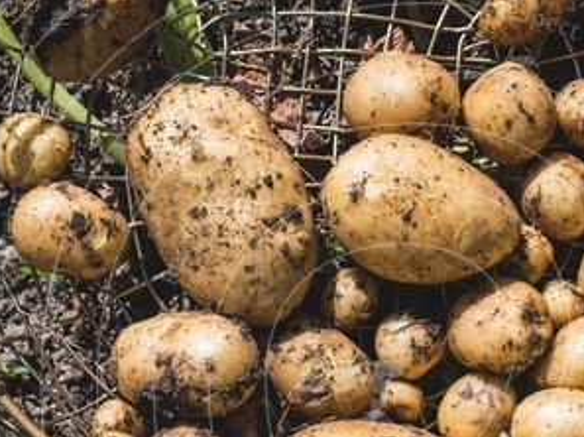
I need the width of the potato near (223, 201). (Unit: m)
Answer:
~0.073 m
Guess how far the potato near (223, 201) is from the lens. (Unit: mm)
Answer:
~1085 mm
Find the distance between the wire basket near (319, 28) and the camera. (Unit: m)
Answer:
~1.208 m
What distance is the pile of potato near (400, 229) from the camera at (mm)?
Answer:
~1087 mm
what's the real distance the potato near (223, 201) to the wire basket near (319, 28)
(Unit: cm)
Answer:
~16.2 cm
